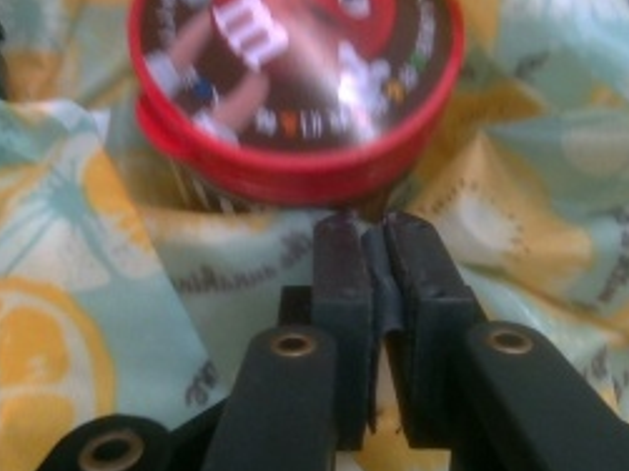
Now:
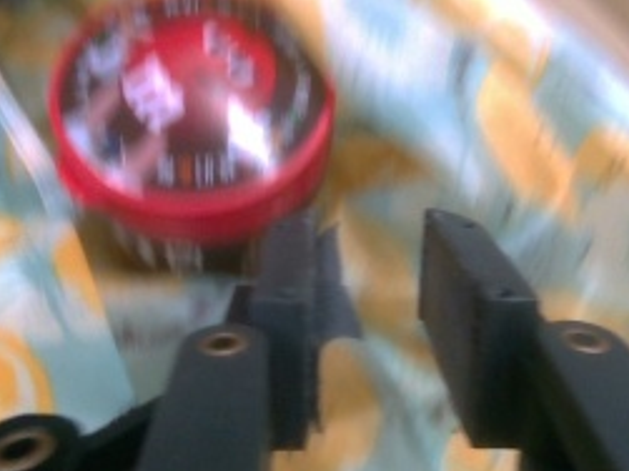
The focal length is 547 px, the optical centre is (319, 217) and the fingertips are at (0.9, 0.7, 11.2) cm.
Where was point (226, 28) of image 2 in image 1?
out of view
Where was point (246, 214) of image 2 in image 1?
[354, 175]
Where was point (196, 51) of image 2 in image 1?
out of view
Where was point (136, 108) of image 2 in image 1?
[231, 43]
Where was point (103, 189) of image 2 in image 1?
[191, 134]
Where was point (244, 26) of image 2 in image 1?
out of view
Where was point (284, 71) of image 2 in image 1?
[404, 4]
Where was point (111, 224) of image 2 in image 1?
[194, 173]
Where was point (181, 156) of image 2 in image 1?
[284, 104]
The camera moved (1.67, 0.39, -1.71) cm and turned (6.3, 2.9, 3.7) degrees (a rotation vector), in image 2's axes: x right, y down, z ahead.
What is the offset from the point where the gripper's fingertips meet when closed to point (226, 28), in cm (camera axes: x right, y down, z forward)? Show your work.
In image 1: out of view, so can't triangulate
Depth ~ 13.0 cm
Right of the camera = (x - centre x) * depth / focal length = (226 - 319) * 13.0 / 547 = -2.2 cm
Down from the camera = (y - centre y) * depth / focal length = (28 - 217) * 13.0 / 547 = -4.5 cm
From the fingertips = (right, down, depth) - fingertips = (-2.2, -4.5, 13.0) - (0.9, 0.7, 11.2) = (-3.1, -5.2, 1.8) cm
Between the fingers? no
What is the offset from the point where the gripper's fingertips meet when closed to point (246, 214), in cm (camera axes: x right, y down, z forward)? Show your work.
In image 1: (354, 175)
Lens distortion: small
Without the rotation = (354, 175) rotated by (-6.3, -2.9, -3.7) degrees = (325, 234)
Parallax in x = 325 - 246 = 79 px
Pixels from centre = 325 - 319 = 6 px
Depth = (focal length * move right - pixels from centre * move ahead) / parallax = (547 * 1.67 - 6 * (-1.71)) / 79 = (913.49 - (-10.26)) / 79 = 923.75 / 79 = 11.7 cm
Right of the camera = (x - centre x) * depth / focal length = (246 - 319) * 11.7 / 547 = -1.6 cm
Down from the camera = (y - centre y) * depth / focal length = (214 - 217) * 11.7 / 547 = -0.1 cm
From the fingertips = (right, down, depth) - fingertips = (-1.6, -0.1, 11.7) - (0.9, 0.7, 11.2) = (-2.5, -0.8, 0.5) cm
Between the fingers? maybe
